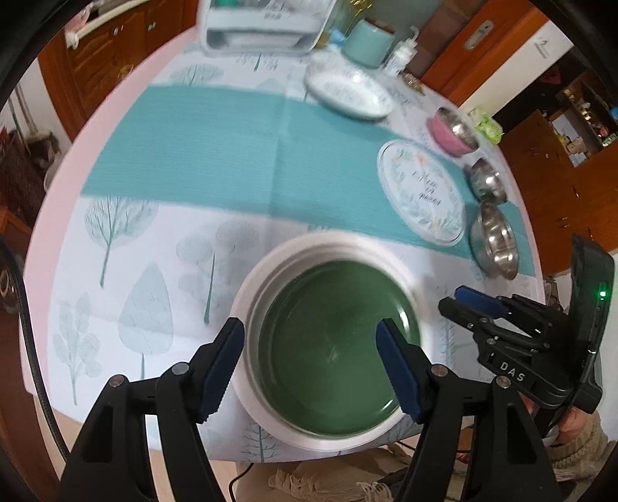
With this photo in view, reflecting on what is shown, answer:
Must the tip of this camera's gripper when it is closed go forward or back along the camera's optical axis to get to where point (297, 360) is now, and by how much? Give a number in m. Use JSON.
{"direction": "forward", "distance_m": 0.081}

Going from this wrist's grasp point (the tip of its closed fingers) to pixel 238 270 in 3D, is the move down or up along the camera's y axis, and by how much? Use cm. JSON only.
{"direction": "up", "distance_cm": 2.6}

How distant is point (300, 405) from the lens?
0.650 feet

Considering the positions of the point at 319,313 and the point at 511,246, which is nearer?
the point at 319,313

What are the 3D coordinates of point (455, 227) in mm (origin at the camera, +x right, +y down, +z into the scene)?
(255, -59, 350)

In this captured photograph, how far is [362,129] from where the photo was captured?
346 mm

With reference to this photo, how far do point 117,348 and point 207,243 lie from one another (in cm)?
14.3

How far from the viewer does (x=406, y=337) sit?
0.831 feet

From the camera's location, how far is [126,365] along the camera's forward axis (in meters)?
0.160

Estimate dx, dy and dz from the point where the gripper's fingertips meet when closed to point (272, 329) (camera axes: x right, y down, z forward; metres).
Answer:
(-0.031, 0.027, 0.078)

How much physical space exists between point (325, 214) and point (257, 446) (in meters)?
0.262

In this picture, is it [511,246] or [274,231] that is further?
[511,246]

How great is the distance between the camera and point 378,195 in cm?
30.8

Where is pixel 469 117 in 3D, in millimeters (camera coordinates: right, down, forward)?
(611, -547, 615)

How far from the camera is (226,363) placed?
8.9 centimetres

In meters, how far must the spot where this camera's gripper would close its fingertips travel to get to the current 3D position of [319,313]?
0.103

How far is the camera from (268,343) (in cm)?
20.3

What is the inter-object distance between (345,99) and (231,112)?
0.218 metres

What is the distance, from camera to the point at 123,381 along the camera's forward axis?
61 mm

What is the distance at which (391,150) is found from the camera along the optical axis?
35.2 centimetres

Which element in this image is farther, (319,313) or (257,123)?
(257,123)

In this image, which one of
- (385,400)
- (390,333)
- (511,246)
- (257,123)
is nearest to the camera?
(390,333)

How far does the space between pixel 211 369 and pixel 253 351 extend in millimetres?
121

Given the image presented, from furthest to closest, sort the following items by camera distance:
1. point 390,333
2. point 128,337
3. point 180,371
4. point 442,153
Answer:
point 442,153 > point 128,337 > point 390,333 > point 180,371

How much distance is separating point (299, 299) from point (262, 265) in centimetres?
5.0

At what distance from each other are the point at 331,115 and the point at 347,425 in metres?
0.428

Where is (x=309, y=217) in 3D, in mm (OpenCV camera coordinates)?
(3, -49, 263)
